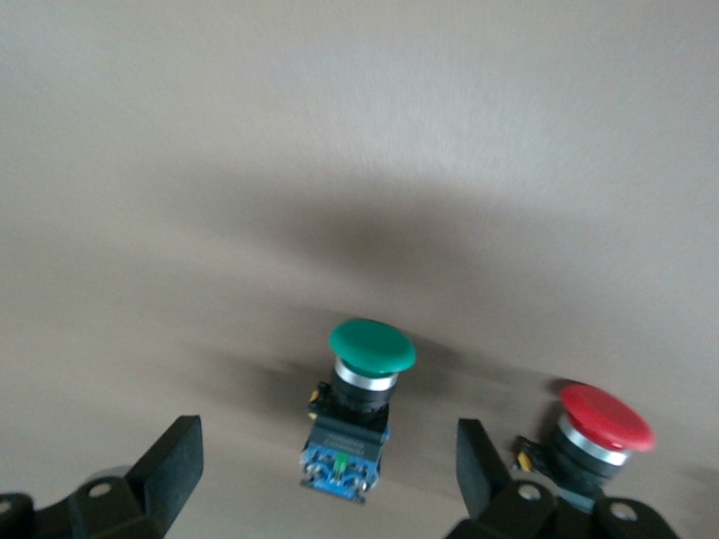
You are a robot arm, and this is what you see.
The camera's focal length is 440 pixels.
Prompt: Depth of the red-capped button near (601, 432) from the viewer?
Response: 18.1 centimeters

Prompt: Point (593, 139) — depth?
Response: 18.3 centimeters

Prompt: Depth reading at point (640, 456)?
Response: 21.2 centimeters

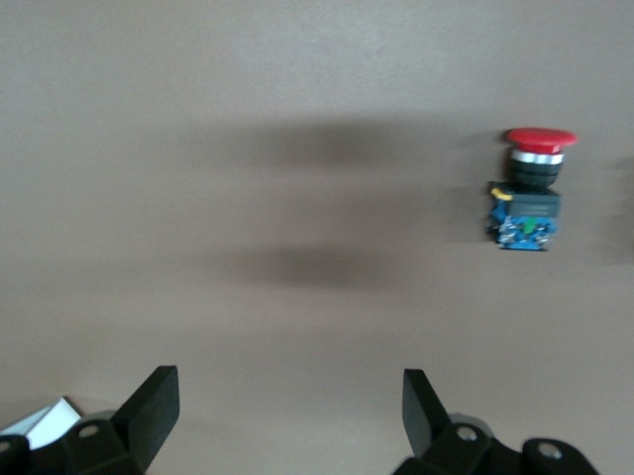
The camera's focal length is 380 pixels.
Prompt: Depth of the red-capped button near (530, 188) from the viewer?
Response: 25.0 centimeters

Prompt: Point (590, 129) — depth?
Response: 25.5 centimeters

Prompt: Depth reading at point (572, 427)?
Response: 34.6 centimeters

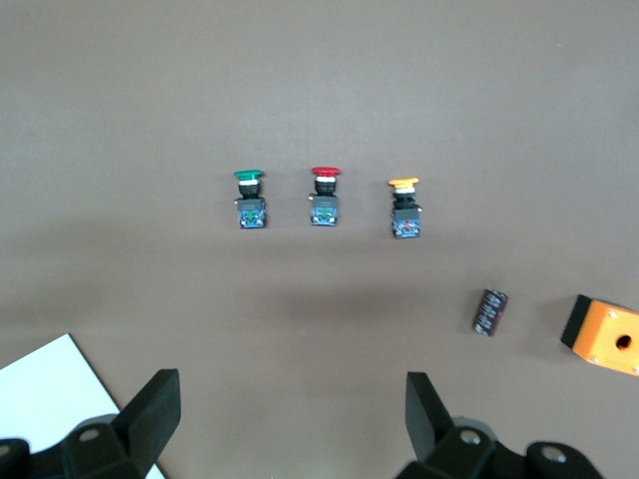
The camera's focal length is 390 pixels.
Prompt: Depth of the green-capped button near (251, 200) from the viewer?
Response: 52.6 centimeters

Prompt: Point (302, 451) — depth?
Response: 61.9 centimeters

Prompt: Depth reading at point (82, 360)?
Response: 60.4 centimeters

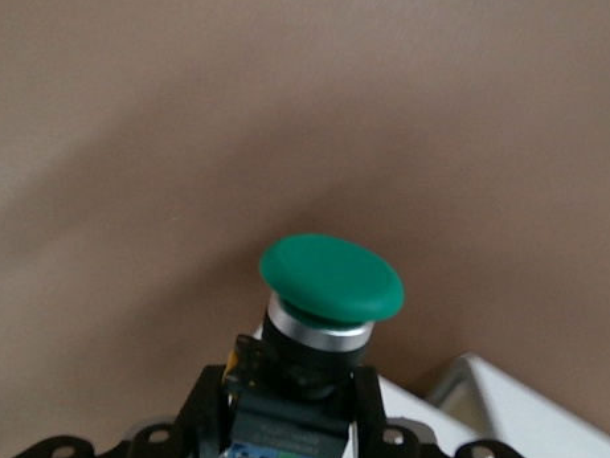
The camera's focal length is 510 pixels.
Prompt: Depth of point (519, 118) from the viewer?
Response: 31.2 centimeters

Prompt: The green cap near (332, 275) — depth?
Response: 13.8 centimeters

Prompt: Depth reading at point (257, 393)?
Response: 13.9 centimeters

